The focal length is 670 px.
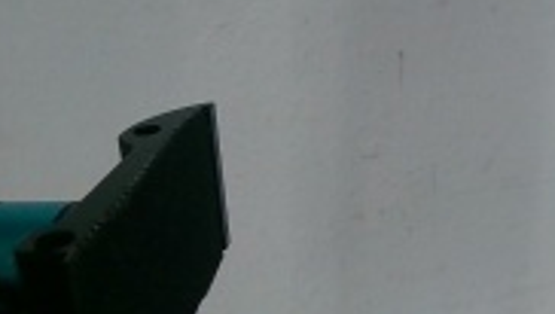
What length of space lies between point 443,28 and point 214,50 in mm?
90

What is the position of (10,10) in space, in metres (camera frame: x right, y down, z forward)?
(-0.091, -0.052, 0.251)

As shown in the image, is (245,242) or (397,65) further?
(245,242)

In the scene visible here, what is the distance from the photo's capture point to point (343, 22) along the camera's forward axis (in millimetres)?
256

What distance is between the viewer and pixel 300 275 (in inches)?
11.47

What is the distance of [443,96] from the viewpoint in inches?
10.54

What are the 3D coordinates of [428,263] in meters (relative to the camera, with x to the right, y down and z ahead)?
(0.067, 0.048, 0.293)

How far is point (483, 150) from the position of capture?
10.90 inches

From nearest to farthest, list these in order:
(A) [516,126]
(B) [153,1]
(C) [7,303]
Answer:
(C) [7,303]
(B) [153,1]
(A) [516,126]

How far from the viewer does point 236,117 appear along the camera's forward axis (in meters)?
0.27

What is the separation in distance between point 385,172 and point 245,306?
0.08m

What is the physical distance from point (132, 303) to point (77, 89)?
19.5 centimetres

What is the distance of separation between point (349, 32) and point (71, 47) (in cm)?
10.1

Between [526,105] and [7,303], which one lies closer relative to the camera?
[7,303]

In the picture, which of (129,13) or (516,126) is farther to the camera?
(516,126)

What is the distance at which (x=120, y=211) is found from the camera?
7.7cm

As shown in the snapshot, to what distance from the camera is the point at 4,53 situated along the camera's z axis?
0.839 feet

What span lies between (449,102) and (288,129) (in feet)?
0.22

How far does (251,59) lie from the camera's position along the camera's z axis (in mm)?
260

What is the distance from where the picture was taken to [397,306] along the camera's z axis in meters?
0.30

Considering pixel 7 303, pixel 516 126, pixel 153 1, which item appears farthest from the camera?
pixel 516 126

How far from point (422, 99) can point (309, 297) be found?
0.10 m

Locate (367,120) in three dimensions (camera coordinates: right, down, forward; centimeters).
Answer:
(3.7, -1.5, 27.0)
